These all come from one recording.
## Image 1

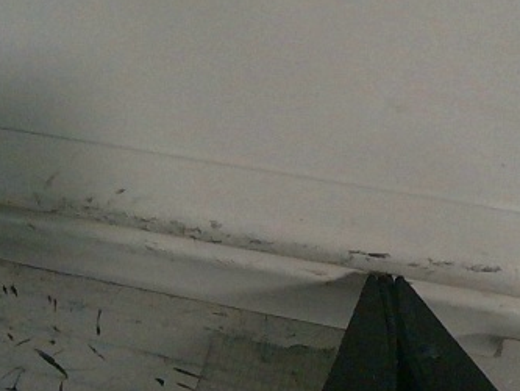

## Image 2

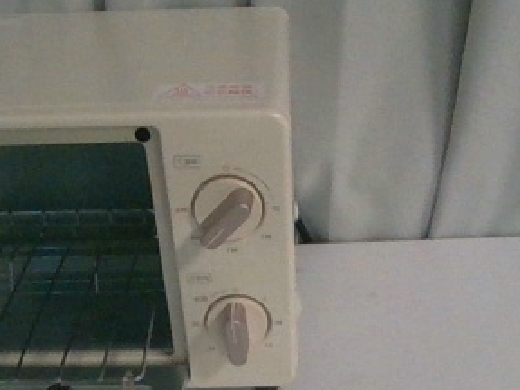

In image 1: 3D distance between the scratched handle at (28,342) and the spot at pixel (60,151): 1.3 inches
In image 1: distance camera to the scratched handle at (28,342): 4.3 inches
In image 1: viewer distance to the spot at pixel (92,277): 4.6 inches
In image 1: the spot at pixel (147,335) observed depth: 4.3 inches
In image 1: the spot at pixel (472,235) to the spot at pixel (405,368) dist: 1.1 inches
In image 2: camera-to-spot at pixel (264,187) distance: 14.3 inches
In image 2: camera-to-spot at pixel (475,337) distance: 20.1 inches
